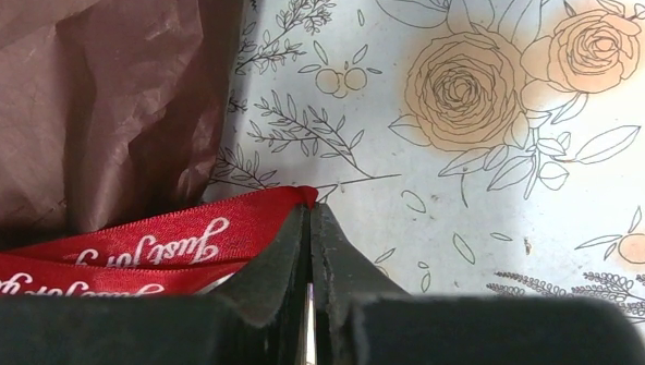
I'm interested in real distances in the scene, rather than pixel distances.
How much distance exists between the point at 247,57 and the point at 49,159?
7.9 cm

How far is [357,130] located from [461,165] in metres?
0.039

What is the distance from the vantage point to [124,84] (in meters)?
0.144

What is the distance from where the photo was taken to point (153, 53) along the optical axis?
0.142 m

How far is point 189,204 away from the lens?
6.98 inches

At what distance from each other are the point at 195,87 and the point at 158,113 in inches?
0.57

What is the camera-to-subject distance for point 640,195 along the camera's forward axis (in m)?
0.154

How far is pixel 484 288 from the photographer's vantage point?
179mm

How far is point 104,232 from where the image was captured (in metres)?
0.153

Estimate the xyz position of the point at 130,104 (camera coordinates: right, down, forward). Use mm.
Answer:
(-61, -25, 147)

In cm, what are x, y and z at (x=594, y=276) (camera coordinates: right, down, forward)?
(9.3, 3.2, 16.3)

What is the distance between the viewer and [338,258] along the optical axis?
0.098 m

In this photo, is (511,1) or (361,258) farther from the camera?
(511,1)

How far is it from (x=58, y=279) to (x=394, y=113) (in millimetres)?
128

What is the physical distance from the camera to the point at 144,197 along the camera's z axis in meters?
0.162

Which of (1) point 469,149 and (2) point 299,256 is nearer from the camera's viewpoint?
(2) point 299,256

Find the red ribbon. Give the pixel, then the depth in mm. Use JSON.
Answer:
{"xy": [120, 251], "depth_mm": 155}

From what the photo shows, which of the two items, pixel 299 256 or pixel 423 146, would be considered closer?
pixel 299 256
